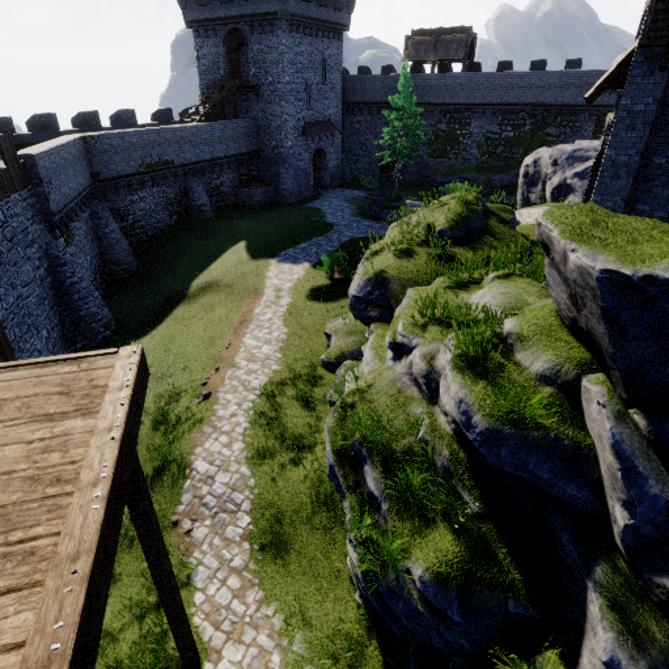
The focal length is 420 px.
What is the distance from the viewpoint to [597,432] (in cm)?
557

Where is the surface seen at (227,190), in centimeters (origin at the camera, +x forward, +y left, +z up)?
(3586, 940, 1263)

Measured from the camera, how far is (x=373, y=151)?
46.8 m

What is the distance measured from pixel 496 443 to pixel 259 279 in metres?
18.7

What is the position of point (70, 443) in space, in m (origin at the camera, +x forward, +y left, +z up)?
(4.41, 2.80, -1.14)

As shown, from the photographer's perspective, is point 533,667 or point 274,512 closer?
point 533,667

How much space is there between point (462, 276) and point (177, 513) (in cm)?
935

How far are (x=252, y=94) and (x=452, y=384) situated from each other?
122 ft

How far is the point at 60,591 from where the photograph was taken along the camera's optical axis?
312 centimetres

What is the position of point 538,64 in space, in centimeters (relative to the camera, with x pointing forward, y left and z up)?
(3919, -1930, 2559)

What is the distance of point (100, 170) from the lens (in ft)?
83.0

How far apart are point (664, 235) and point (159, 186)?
3126cm

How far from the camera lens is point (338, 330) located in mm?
16250

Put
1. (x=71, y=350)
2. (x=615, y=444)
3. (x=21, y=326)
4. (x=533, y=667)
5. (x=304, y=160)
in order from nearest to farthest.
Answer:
(x=615, y=444) < (x=533, y=667) < (x=21, y=326) < (x=71, y=350) < (x=304, y=160)

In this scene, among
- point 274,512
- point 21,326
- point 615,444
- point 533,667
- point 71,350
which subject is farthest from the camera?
point 71,350

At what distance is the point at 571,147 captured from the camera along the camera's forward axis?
70.2ft

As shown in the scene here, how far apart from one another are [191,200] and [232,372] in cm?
2206

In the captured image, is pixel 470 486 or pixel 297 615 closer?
pixel 470 486

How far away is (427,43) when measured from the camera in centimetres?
4032

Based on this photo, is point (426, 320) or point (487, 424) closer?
point (487, 424)

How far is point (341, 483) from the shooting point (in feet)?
25.7

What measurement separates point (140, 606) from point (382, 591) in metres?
5.53

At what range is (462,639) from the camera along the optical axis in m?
5.70
